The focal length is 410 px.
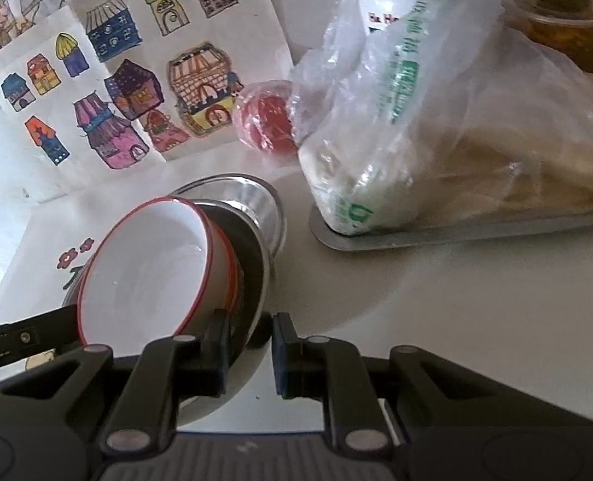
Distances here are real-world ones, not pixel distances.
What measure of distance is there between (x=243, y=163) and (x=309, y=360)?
0.35 m

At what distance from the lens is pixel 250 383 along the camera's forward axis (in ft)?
0.81

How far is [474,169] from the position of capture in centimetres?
23.1

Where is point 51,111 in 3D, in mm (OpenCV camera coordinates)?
(-313, -166, 431)

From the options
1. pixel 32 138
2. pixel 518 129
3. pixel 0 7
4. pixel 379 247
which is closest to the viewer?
pixel 518 129

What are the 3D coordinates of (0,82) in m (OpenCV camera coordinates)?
(-0.381, -0.206, 0.390)

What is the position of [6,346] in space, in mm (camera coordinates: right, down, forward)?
(-129, 51, 143)

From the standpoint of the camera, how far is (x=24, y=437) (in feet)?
0.15

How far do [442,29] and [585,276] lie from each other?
169mm

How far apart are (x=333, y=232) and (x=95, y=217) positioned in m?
0.33

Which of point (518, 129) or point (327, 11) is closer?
point (518, 129)

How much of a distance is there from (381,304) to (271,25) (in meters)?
0.29

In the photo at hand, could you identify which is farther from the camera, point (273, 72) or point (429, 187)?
point (273, 72)

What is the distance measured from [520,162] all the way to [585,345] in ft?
0.38

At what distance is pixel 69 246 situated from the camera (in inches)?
17.37

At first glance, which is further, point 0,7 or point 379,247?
point 0,7

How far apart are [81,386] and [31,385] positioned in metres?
0.01

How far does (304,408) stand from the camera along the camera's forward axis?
0.745 feet

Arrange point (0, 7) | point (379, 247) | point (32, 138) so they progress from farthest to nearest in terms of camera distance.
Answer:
1. point (32, 138)
2. point (0, 7)
3. point (379, 247)

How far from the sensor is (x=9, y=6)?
12.41 inches

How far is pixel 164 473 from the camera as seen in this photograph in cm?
4.7

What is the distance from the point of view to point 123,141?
46.8 centimetres

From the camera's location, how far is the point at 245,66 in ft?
1.30
